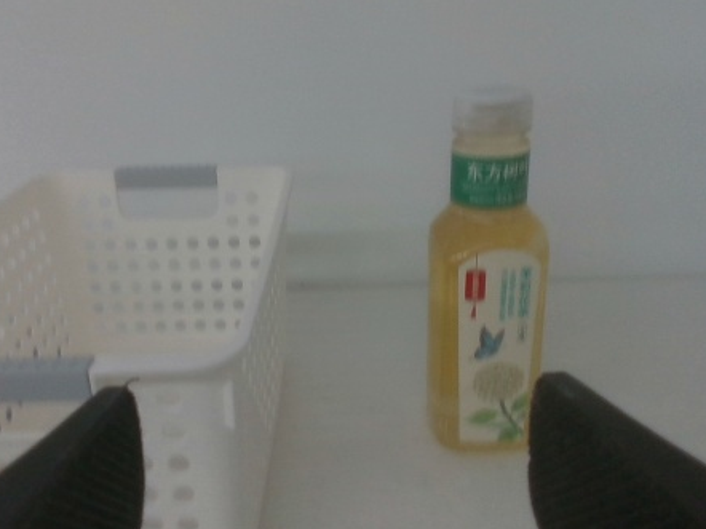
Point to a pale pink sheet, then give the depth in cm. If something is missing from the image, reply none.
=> none
Where in the image do you see a tea bottle, and how far from the camera (in cm)? If something is missing from the image, reply none.
=> (489, 278), 38 cm
